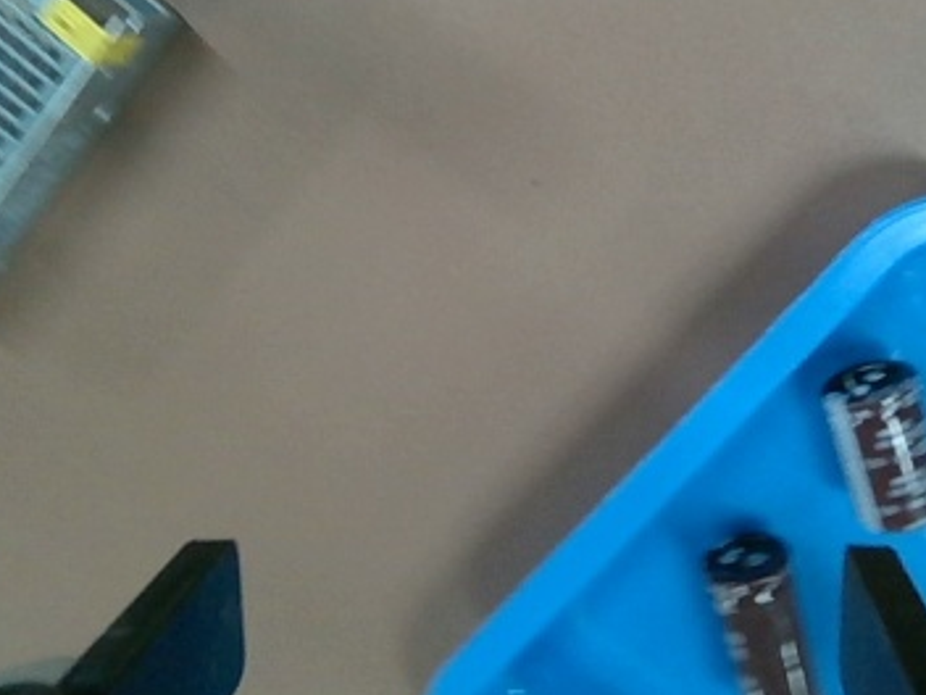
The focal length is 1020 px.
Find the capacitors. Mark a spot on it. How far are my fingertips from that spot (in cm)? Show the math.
Where the fingertips would meet: at (541, 599), depth ~ 16.4 cm
Capacitors: at (769, 630), depth ~ 32.3 cm
Ahead = object depth - fingertip depth = 32.3 - 16.4 = 15.9 cm
Right of the fingertips ~ 6.2 cm
Down from the fingertips ~ 7.0 cm
Straight-line distance = sqrt(ahead**2 + right**2 + down**2) = sqrt(15.9**2 + 6.2**2 + 7.0**2) = 18.4 cm
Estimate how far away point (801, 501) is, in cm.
34.4
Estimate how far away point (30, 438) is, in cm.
35.6
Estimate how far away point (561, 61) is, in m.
0.32
